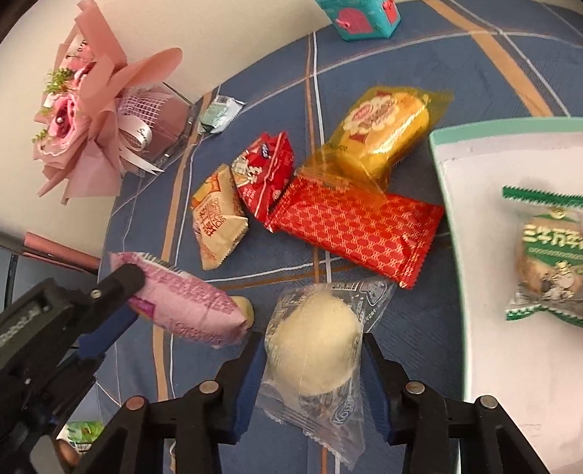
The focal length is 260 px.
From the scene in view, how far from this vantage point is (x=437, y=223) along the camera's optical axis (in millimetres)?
131

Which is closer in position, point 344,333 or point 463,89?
point 344,333

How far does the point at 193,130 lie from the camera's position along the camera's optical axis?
1.333 feet

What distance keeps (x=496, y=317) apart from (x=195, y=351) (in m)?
0.256

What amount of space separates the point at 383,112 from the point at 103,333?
0.226m

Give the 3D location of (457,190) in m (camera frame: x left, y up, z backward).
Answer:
(-0.105, 0.034, -0.138)

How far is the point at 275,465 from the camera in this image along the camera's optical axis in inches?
5.51

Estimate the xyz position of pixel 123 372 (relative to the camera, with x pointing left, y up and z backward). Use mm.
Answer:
(295, -215, -321)

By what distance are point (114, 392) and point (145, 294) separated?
1.387ft

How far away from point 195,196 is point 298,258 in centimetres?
13.2

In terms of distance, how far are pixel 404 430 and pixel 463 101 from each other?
8.85 inches

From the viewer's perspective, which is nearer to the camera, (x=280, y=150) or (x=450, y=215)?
(x=450, y=215)

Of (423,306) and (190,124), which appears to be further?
(190,124)

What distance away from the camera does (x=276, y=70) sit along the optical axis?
320 mm

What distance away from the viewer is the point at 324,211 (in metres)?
0.168

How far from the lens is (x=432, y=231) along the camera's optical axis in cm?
13.0

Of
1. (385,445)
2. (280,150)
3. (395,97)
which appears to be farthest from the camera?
(280,150)

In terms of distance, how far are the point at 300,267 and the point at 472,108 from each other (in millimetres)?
192

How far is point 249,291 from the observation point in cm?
21.0

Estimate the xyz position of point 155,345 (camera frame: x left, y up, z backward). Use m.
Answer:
(0.176, -0.131, -0.272)

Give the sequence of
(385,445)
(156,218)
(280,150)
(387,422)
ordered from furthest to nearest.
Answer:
(156,218)
(280,150)
(385,445)
(387,422)

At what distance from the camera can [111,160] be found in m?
0.310

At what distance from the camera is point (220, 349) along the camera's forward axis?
8.24 inches
